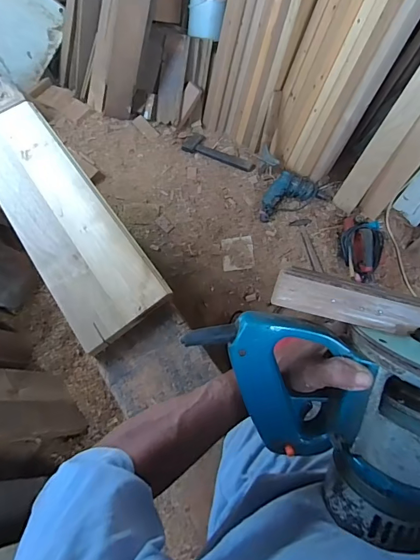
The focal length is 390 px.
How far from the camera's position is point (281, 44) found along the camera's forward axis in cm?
124.5

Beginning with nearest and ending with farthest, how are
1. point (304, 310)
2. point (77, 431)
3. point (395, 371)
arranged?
point (395, 371)
point (304, 310)
point (77, 431)

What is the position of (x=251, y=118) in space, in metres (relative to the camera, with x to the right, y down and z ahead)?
(0.178, -0.692, 1.538)

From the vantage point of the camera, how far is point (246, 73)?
4.670 ft

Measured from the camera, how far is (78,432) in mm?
1197

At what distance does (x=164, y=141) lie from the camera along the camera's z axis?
5.515 feet

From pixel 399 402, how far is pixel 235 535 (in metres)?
0.180

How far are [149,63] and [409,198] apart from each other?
1.236 meters

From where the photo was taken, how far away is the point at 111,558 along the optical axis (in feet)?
0.964

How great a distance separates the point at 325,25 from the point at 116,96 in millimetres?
935

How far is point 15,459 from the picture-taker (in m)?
1.090

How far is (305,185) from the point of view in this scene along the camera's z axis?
1.524 m

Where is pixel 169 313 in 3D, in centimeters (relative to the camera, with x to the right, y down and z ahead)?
(-7.7, 5.5, 81.9)

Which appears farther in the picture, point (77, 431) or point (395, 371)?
point (77, 431)

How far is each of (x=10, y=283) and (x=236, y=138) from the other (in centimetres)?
103.5

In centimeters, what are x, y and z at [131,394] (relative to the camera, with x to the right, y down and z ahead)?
(-13.7, 19.4, 77.4)

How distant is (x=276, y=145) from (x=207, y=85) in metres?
0.421

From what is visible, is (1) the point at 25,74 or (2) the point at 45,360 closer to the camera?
(2) the point at 45,360

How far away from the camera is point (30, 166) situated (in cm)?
93.4

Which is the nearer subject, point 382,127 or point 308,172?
point 382,127

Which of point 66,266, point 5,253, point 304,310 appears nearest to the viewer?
point 304,310

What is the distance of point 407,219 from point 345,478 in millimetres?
1351

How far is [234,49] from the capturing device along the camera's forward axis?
1.388 metres
